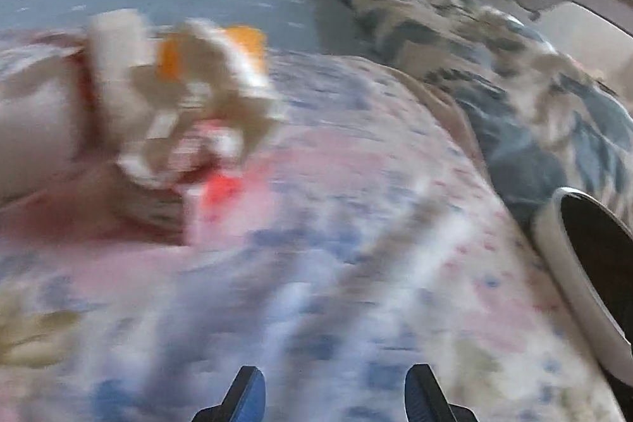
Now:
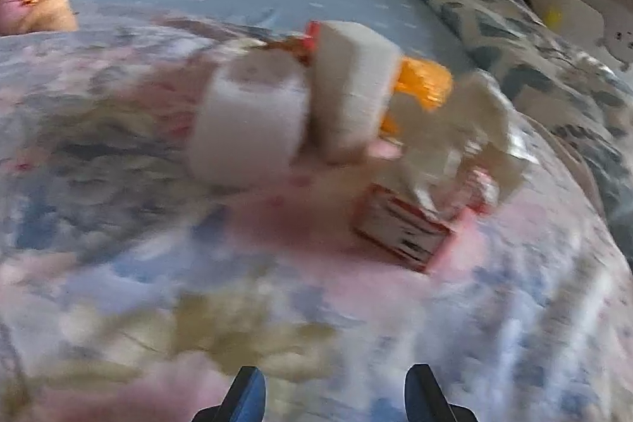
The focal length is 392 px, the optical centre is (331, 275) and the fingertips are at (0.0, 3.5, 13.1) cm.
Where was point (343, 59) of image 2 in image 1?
[96, 49]
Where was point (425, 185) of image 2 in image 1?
[139, 153]
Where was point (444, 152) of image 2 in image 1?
[155, 115]
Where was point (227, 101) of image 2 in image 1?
out of view
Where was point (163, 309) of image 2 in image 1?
out of view
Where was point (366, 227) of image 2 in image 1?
[118, 208]
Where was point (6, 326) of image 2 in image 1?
out of view
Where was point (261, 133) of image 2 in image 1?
[28, 138]
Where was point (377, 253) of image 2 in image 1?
[134, 232]
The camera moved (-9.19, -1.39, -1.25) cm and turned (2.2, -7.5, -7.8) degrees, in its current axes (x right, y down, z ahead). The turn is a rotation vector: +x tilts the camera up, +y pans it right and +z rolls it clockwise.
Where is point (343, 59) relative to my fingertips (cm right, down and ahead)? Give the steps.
Same point in image 1: (96, 49)
Lens distortion: too large to triangulate
Estimated depth ≈ 18.0 cm
Right of the camera ≈ 0.6 cm
Down from the camera ≈ -11.2 cm
Offset = (right, down, depth) − fingertips = (0.6, -11.2, 18.0) − (0.0, 3.5, 13.1) = (0.6, -14.7, 4.9) cm
If I closed now, would that point be between the fingertips? no
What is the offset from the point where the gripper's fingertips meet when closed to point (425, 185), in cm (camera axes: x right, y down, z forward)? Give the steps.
Same point in image 1: (139, 153)
Lens distortion: too large to triangulate
Estimated depth ≈ 15.9 cm
Right of the camera ≈ 4.0 cm
Down from the camera ≈ -3.8 cm
Offset = (right, down, depth) − fingertips = (4.0, -3.8, 15.9) − (0.0, 3.5, 13.1) = (4.0, -7.3, 2.8) cm
If I closed now, would that point be between the fingertips? no
